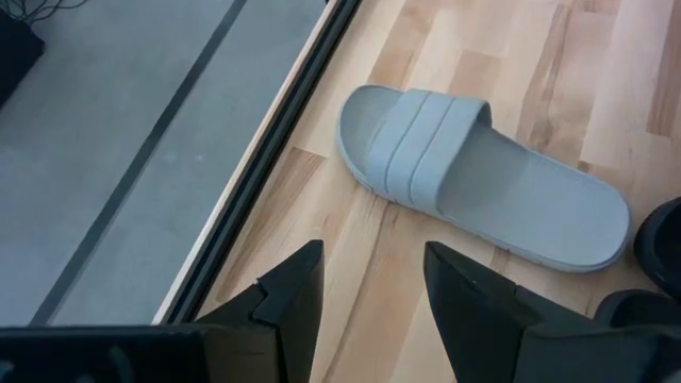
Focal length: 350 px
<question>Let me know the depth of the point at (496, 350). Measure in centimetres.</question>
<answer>6.5 centimetres.</answer>
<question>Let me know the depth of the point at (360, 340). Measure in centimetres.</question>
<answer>28.8 centimetres.</answer>
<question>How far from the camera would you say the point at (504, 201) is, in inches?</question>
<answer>11.2 inches.</answer>
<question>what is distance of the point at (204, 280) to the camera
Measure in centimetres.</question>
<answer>32.7 centimetres.</answer>
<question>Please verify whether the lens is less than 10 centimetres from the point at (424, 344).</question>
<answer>Nope.</answer>
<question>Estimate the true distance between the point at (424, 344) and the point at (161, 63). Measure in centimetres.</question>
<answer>192.5 centimetres.</answer>
